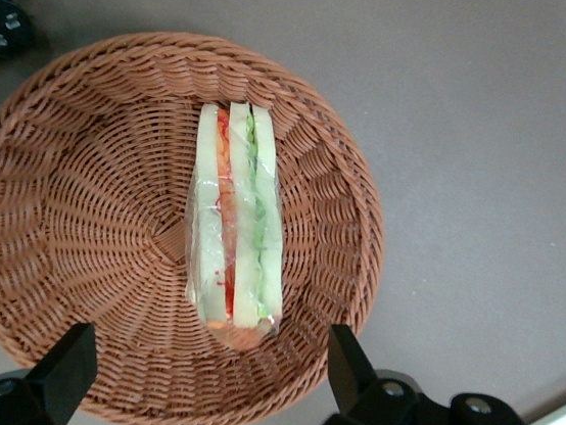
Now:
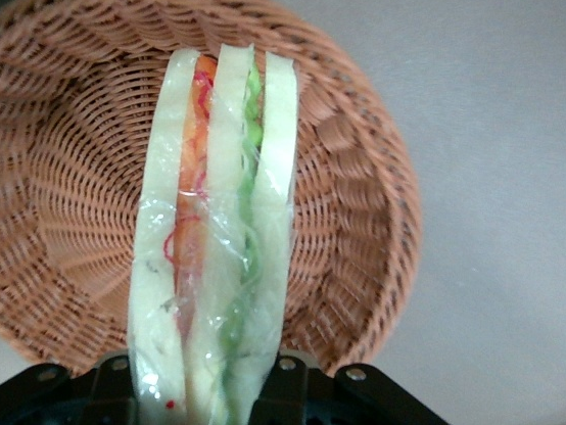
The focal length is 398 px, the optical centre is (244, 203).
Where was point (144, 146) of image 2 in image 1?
[158, 171]
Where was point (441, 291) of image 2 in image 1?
[400, 301]
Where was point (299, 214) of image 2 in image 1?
[285, 230]
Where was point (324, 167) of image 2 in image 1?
[304, 192]
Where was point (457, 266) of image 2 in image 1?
[411, 277]
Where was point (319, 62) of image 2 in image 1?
[306, 105]
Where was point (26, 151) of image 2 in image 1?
[48, 176]
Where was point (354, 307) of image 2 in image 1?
[331, 308]
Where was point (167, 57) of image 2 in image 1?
[182, 101]
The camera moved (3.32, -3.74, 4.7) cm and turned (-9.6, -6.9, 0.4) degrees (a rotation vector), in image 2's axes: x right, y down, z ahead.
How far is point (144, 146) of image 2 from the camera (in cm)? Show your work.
Match in image 1: (158, 171)
Lens distortion: small
Without the rotation = (158, 171) rotated by (9.6, 6.9, -0.4) degrees = (205, 104)
Shift in x = 205 - 144 = 61 px
Pixels from centre = 205 - 244 = -39 px
Depth = (focal length * move right - pixels from centre * move ahead) / shift = (398 * 3.32 - (-39) * 4.7) / 61 = (1321.36 - (-183.3)) / 61 = 1504.66 / 61 = 24.7 cm
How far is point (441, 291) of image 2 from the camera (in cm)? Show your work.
Match in image 1: (400, 301)
Lens distortion: small
Without the rotation = (400, 301) rotated by (9.6, 6.9, -0.4) degrees = (454, 235)
Shift in y = 235 - 291 = -56 px
Pixels from centre = 235 - 203 = 32 px
Depth = (focal length * move down - pixels from centre * move ahead) / shift = (398 * (-3.74) - 32 * 4.7) / (-56) = (-1488.52 - 150.4) / (-56) = -1638.92 / (-56) = 29.3 cm
